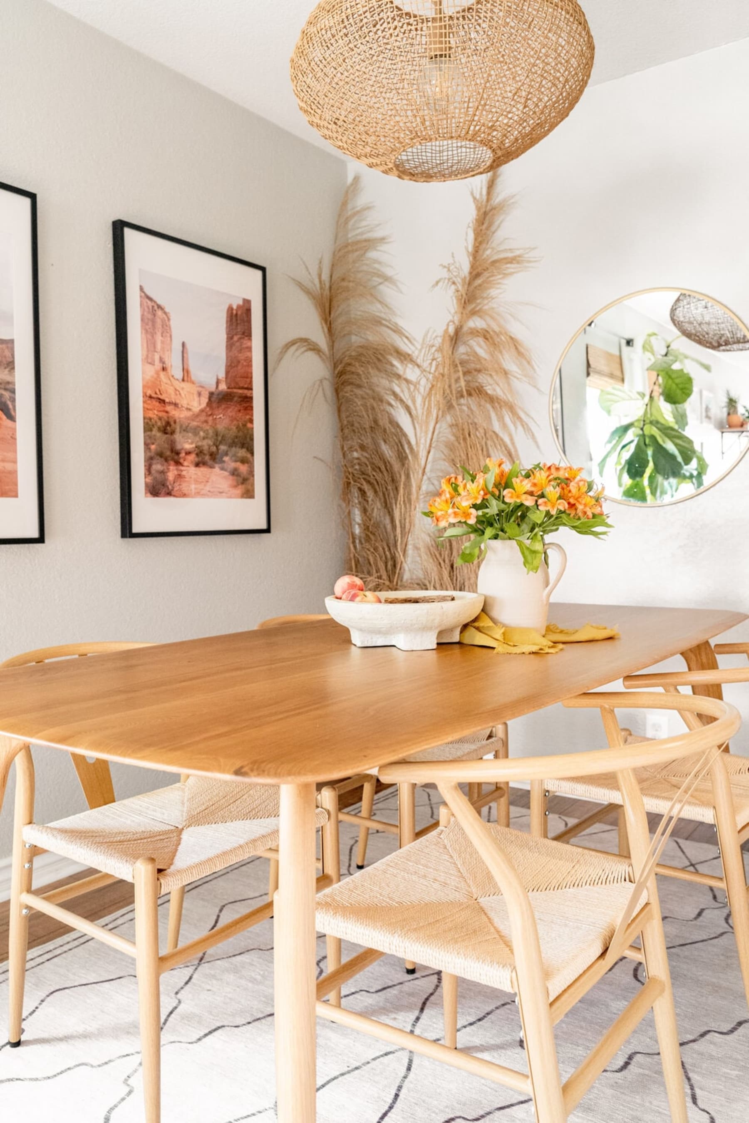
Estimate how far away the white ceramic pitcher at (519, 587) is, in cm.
194.5
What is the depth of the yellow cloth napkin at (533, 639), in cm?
187.7
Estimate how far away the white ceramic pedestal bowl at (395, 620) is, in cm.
179.5
